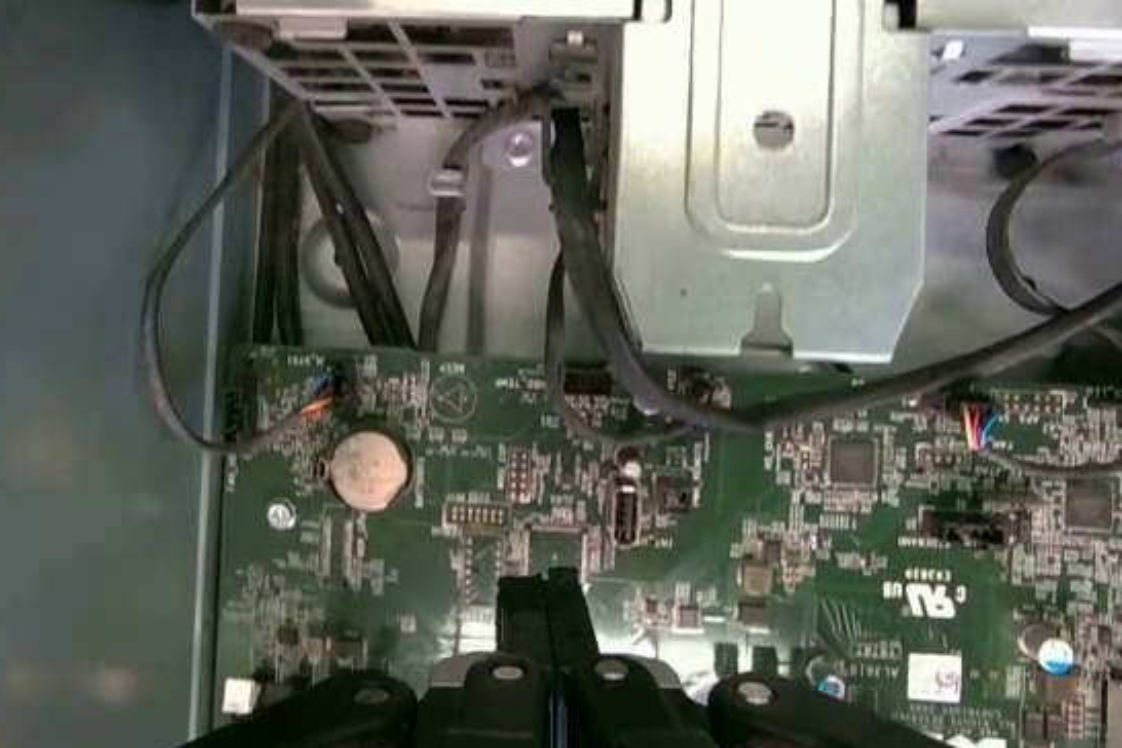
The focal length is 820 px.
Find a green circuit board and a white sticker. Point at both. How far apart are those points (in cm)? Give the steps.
Green circuit board: pixel (853, 555), depth ≈ 20.5 cm
White sticker: pixel (931, 672), depth ≈ 20.3 cm
Offset in the image plane ≈ 3.5 cm
Depth offset = 20.5 - 20.3 = 0.2 cm
Total distance = √(offset in the image plane² + depth offset²) = √(3.5² + 0.2²) = 3.5 cm
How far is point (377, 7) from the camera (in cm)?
13.5
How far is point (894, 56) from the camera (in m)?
0.127
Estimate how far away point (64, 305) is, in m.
0.145
